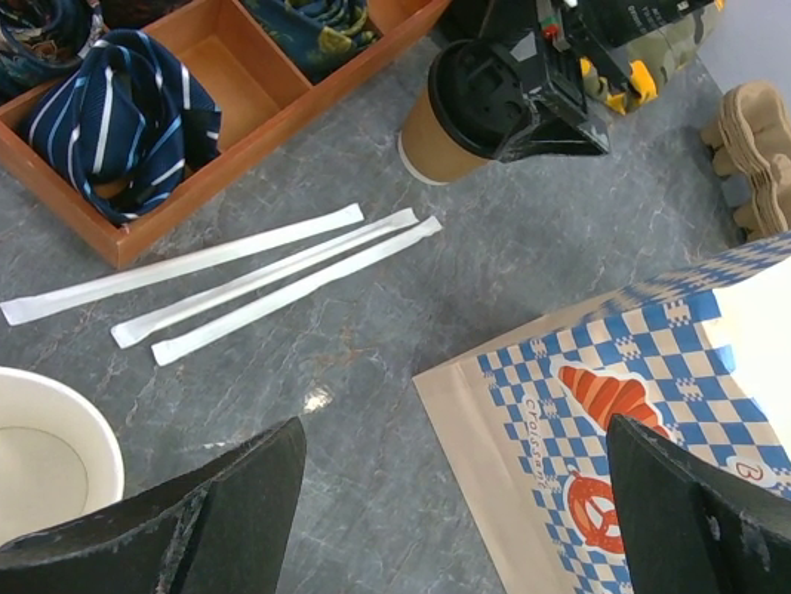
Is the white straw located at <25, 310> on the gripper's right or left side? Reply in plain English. Horizontally, the white straw located at <25, 310> is offset from the gripper to the left.
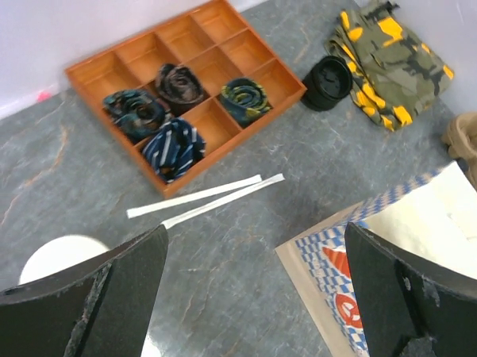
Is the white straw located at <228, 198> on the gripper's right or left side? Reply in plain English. Horizontally, the white straw located at <228, 198> is offset from the gripper to the left.
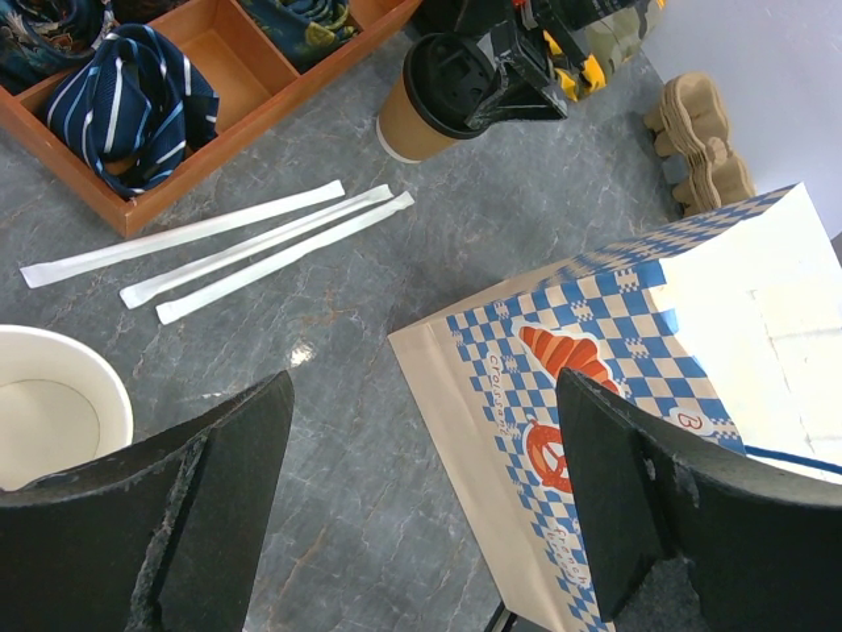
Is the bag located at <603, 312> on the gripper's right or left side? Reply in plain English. Horizontally, the bag located at <603, 312> is offset from the gripper to the right.
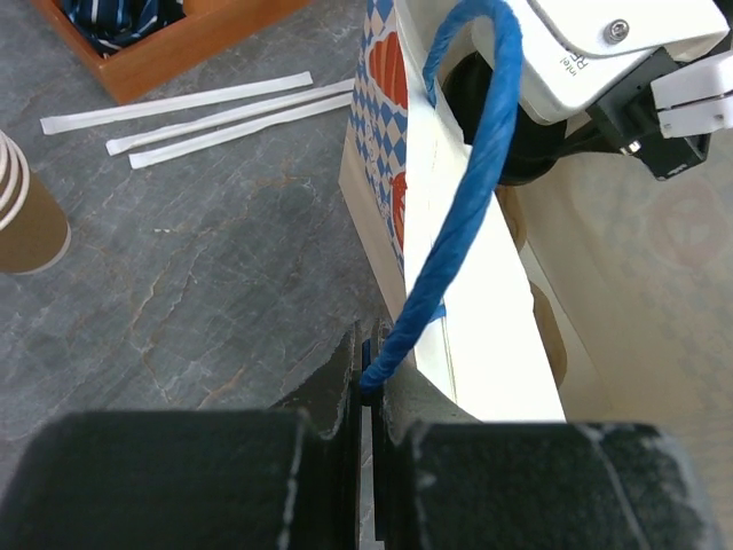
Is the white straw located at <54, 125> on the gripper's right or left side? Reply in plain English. Horizontally, the white straw located at <54, 125> is offset from the gripper to the left.
